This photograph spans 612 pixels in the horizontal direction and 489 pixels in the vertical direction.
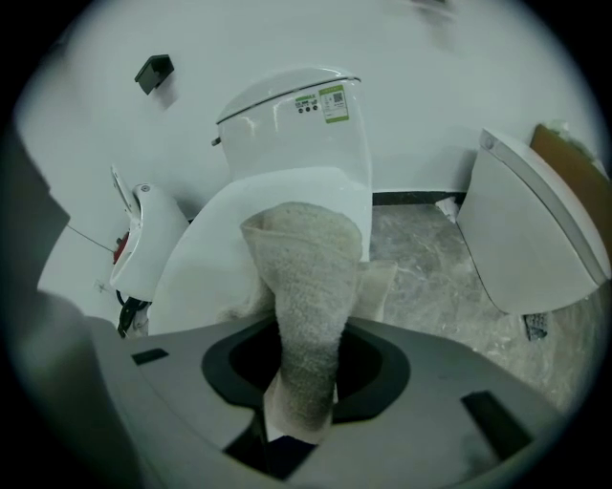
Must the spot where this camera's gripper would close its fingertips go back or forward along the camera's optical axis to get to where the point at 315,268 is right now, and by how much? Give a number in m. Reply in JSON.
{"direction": "back", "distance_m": 0.023}

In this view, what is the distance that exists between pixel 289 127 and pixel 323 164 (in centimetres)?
12.2

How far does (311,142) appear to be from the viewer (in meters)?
0.300

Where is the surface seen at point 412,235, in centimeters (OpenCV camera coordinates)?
(53.4, -2.4, 61.5)

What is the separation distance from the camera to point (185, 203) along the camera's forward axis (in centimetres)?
100.3

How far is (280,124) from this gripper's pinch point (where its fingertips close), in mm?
377

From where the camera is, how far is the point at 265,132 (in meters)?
0.303

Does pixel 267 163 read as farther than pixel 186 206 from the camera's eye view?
No

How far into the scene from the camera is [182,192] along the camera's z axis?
0.902 m

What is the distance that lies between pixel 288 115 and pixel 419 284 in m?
0.708

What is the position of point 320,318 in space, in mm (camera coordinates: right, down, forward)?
(9, 44, 74)

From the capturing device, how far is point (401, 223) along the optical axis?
2.202 feet

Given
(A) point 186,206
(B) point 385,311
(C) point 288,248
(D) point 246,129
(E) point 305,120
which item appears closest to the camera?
(C) point 288,248

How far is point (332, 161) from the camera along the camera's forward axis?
31.4 centimetres

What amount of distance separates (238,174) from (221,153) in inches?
18.11

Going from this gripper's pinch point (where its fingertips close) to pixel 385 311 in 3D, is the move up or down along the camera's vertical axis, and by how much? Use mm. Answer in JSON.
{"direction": "down", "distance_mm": 209}

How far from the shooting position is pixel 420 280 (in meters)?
0.482

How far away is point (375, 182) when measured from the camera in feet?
2.265

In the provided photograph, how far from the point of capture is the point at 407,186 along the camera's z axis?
0.664 metres

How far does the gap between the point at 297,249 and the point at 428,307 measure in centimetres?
62.3

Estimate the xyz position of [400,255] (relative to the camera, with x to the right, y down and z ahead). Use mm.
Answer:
(426, 68, 573)

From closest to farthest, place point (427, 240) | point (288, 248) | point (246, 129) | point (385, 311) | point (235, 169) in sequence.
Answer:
point (288, 248) → point (246, 129) → point (235, 169) → point (385, 311) → point (427, 240)

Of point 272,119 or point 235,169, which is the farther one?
point 235,169

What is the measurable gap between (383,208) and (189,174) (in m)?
1.257

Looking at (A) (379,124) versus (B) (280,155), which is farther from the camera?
(A) (379,124)

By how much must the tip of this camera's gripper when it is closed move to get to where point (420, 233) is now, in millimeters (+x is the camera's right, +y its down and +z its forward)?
(587, -87, 503)

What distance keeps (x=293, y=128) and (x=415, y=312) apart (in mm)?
695
